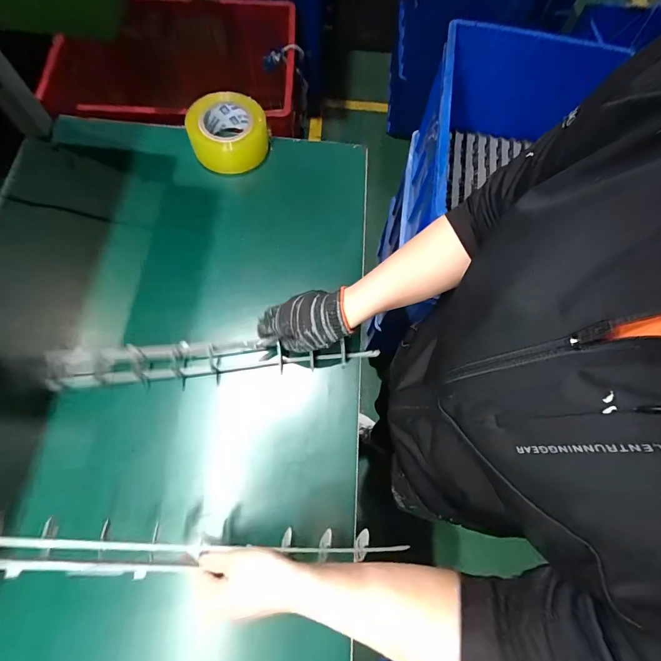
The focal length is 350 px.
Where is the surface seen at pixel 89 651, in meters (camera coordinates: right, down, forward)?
(-0.418, 0.555, 0.614)

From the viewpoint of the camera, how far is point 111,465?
0.457 m

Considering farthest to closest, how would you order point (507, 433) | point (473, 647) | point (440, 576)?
1. point (440, 576)
2. point (473, 647)
3. point (507, 433)

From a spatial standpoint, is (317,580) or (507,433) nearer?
(507,433)

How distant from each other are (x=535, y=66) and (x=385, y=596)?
4.510 feet

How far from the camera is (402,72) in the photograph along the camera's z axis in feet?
4.963

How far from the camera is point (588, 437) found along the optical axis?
191 millimetres

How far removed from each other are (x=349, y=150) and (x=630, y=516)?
650 millimetres

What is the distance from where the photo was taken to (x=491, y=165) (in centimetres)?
93.9

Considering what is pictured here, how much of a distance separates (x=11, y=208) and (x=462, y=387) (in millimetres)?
727

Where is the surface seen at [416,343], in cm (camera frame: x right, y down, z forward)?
(12.2, 1.8, 50.3)

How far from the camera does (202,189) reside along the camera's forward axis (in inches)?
24.82

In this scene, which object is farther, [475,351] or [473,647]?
[473,647]

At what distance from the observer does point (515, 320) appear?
23.7 cm

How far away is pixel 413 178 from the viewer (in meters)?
0.892

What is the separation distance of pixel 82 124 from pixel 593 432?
867 millimetres

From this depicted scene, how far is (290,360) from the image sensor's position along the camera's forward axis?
517mm

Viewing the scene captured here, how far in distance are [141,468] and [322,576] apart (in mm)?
286

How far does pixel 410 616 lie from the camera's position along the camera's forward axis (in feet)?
1.004

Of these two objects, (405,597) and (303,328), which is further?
(303,328)

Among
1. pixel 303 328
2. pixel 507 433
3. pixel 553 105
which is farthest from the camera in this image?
pixel 553 105

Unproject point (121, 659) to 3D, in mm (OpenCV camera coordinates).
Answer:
(-375, 590, 636)

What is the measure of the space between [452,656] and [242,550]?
0.674 ft
